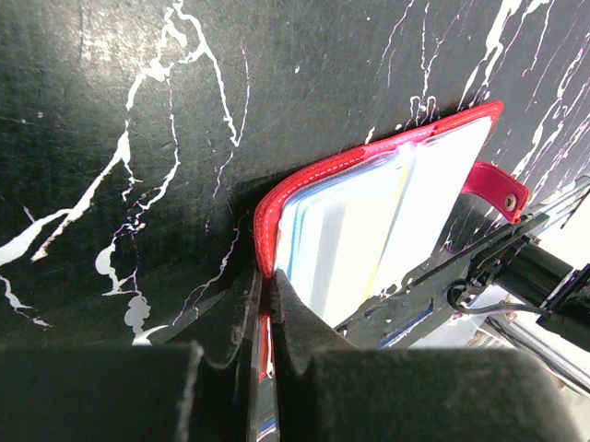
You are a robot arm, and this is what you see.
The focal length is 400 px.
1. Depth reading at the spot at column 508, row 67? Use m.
0.204
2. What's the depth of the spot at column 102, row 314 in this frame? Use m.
0.112
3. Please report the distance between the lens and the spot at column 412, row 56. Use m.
0.144
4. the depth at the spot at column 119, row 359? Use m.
0.032
